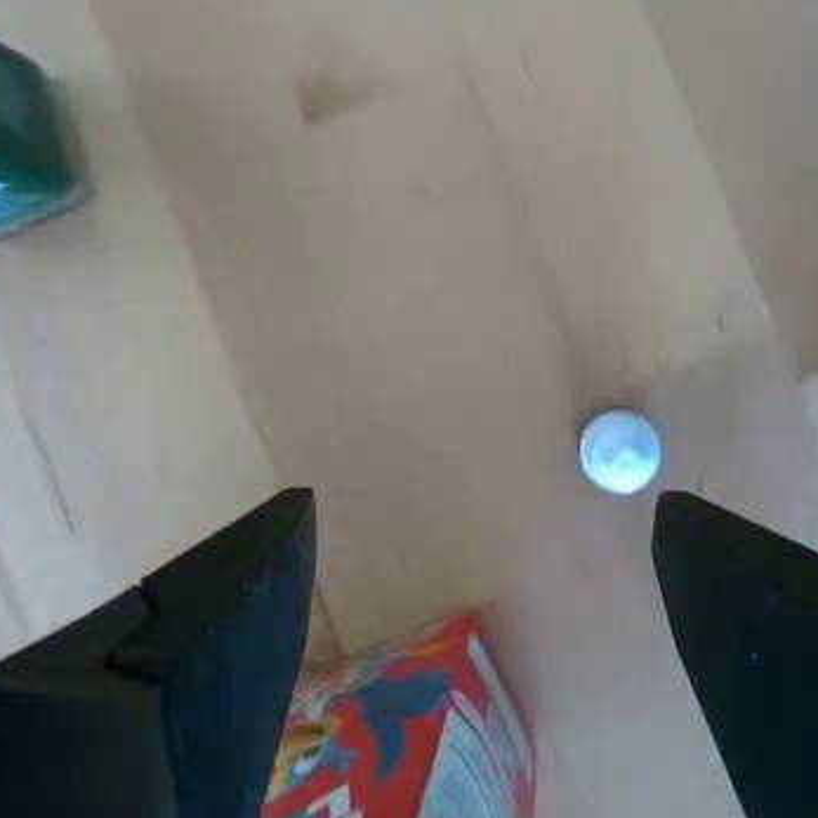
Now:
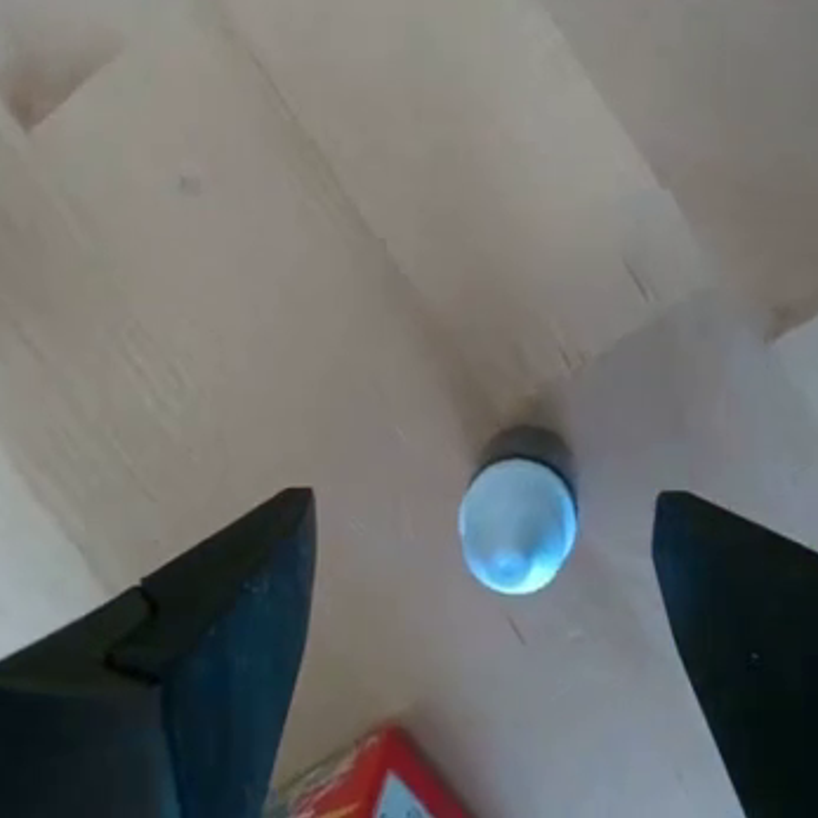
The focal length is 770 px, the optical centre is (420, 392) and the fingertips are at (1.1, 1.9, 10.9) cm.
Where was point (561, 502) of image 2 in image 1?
[654, 442]
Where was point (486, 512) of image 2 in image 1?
[602, 440]
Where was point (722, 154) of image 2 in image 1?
[793, 249]
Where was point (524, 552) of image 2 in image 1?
[629, 463]
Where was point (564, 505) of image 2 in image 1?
[656, 445]
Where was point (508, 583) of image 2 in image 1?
[612, 481]
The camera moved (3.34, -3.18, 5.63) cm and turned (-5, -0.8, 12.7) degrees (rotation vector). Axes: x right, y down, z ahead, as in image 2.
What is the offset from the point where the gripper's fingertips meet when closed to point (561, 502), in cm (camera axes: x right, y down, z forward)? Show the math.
Same point in image 1: (654, 442)
Lens distortion: small
Corrected for the turn = (654, 442) rotated by (5, 0.8, -12.7) degrees = (664, 321)
Shift in y = 321 - 502 = -181 px
Pixels from centre = 321 - 392 = -71 px
Depth = (focal length * move down - pixels from centre * move ahead) / shift = (770 * (-3.18) - (-71) * 5.63) / (-181) = (-2448.6 - (-399.73)) / (-181) = -2048.87 / (-181) = 11.3 cm
Right of the camera = (x - centre x) * depth / focal length = (561 - 420) * 11.3 / 770 = 2.1 cm
Down from the camera = (y - centre y) * depth / focal length = (502 - 392) * 11.3 / 770 = 1.6 cm
Offset = (right, down, depth) - fingertips = (2.1, 1.6, 11.3) - (1.1, 1.9, 10.9) = (1.0, -0.3, 0.4) cm
Between the fingers? yes
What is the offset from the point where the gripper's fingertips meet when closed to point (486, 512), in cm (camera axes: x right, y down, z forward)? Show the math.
Same point in image 1: (602, 440)
Lens distortion: small
Corrected for the turn = (602, 440) rotated by (5, 0.8, -12.7) degrees = (612, 331)
Shift in y = 331 - 512 = -181 px
Pixels from centre = 331 - 392 = -61 px
Depth = (focal length * move down - pixels from centre * move ahead) / shift = (770 * (-3.18) - (-61) * 5.63) / (-181) = (-2448.6 - (-343.43)) / (-181) = -2105.17 / (-181) = 11.6 cm
Right of the camera = (x - centre x) * depth / focal length = (486 - 420) * 11.6 / 770 = 1.0 cm
Down from the camera = (y - centre y) * depth / focal length = (512 - 392) * 11.6 / 770 = 1.8 cm
Offset = (right, down, depth) - fingertips = (1.0, 1.8, 11.6) - (1.1, 1.9, 10.9) = (-0.1, -0.1, 0.7) cm
Between the fingers? maybe
